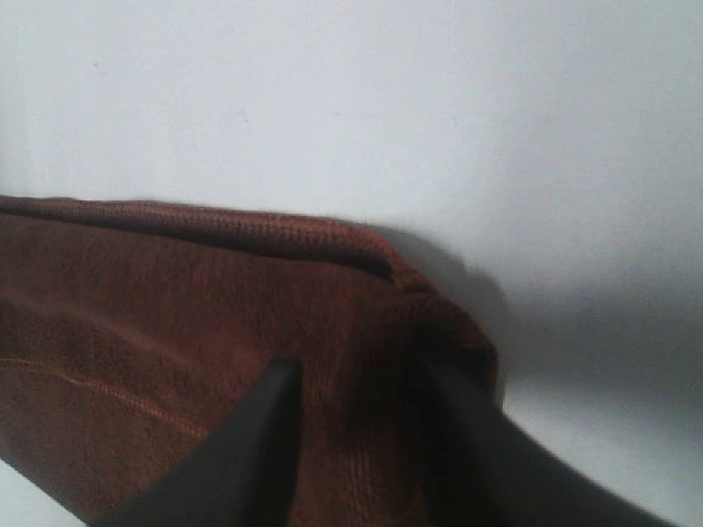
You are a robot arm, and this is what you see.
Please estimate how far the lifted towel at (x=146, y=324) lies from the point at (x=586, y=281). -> approx 12.6 centimeters
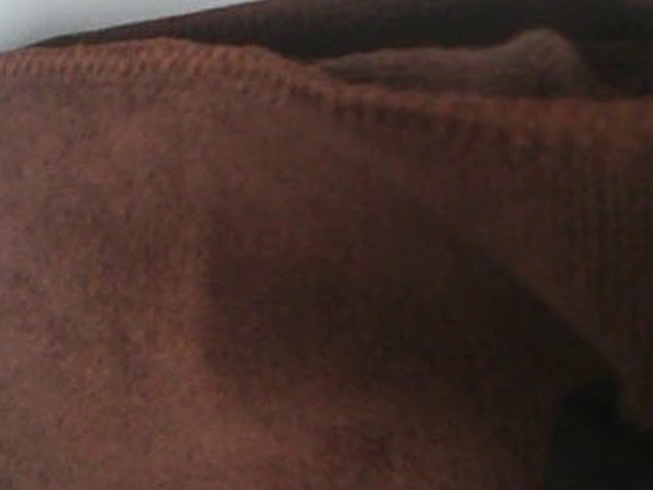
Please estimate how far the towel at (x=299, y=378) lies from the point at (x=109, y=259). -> approx 3.7 centimeters
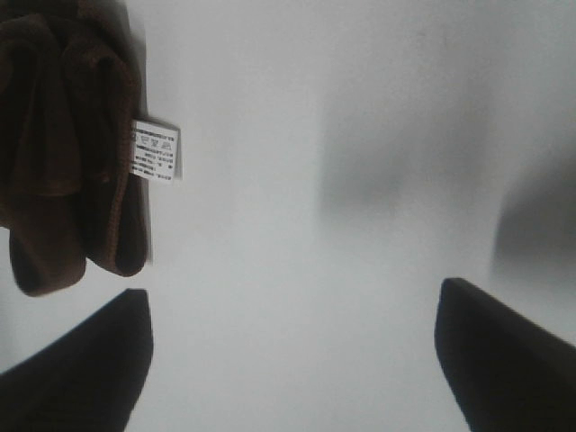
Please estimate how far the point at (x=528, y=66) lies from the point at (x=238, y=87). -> approx 9.9 centimeters
